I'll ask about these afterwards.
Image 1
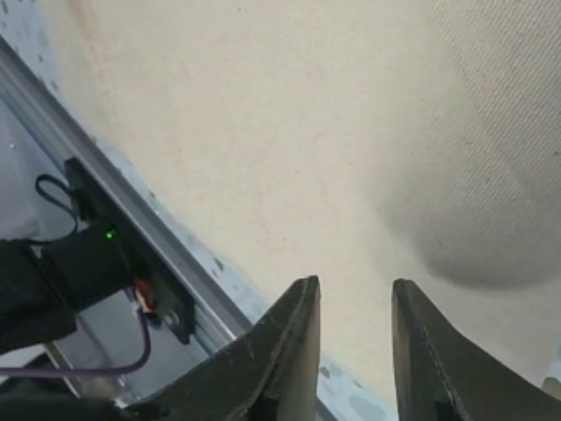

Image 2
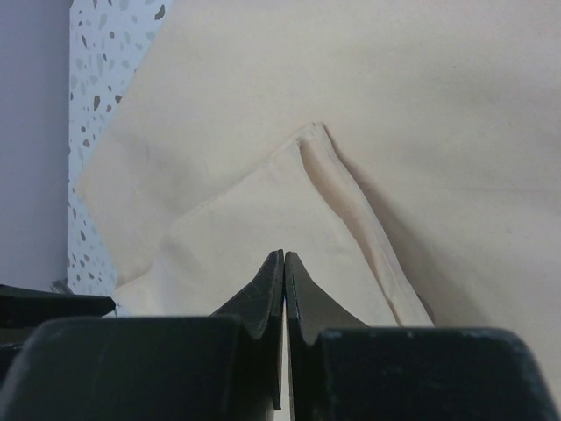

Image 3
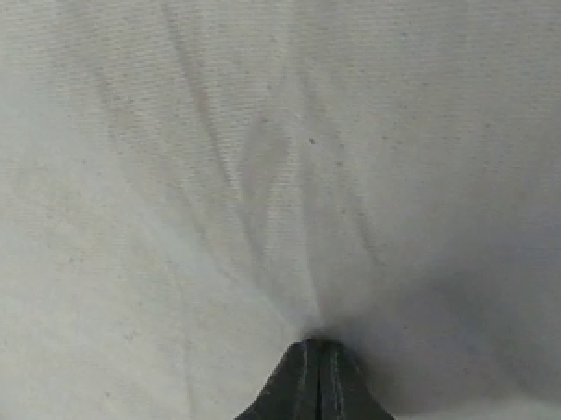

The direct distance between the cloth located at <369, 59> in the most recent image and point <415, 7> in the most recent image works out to 1 centimetre.
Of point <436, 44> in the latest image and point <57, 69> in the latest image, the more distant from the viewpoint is point <57, 69> in the latest image.
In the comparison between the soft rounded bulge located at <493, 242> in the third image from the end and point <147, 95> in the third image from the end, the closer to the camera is the soft rounded bulge located at <493, 242> in the third image from the end.
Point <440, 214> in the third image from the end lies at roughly 14 centimetres from the camera.
